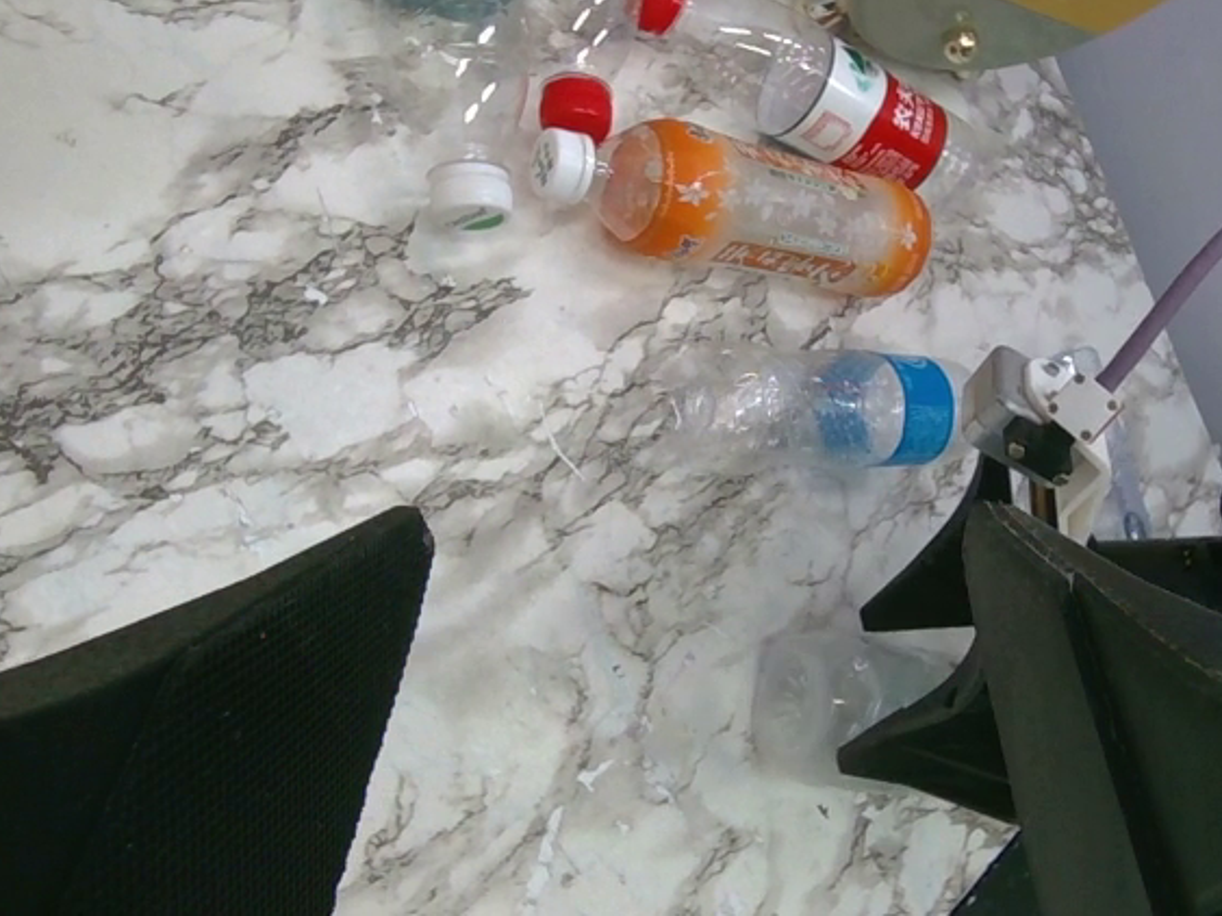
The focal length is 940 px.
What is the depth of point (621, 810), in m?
0.40
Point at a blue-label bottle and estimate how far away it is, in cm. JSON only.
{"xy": [832, 406], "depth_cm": 50.3}
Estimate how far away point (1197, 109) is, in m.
0.76
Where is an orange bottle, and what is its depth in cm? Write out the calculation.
Position in the image: (769, 209)
Opposite edges: (714, 263), (747, 144)
Size in the image = sqrt((747 - 714)**2 + (263 - 144)**2) = 123 px
True size ~ 5.7 cm
Distance from the camera = focal length * true size / size in the image = 940 * 5.7 / 123 = 43.6 cm
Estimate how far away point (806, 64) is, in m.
0.50
